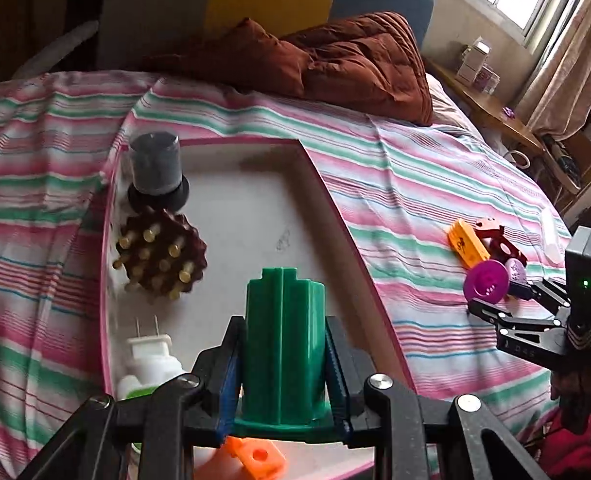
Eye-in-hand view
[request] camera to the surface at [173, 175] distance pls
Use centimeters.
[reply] Around 22.6 cm.
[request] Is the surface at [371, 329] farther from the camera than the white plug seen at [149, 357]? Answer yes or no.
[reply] Yes.
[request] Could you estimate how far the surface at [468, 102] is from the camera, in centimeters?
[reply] Around 88.2 cm.
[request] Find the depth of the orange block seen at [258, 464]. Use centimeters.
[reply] Around 12.2 cm.
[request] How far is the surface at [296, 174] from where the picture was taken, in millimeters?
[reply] Around 307 mm.
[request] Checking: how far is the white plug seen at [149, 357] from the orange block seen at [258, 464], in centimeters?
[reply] Around 8.2 cm.
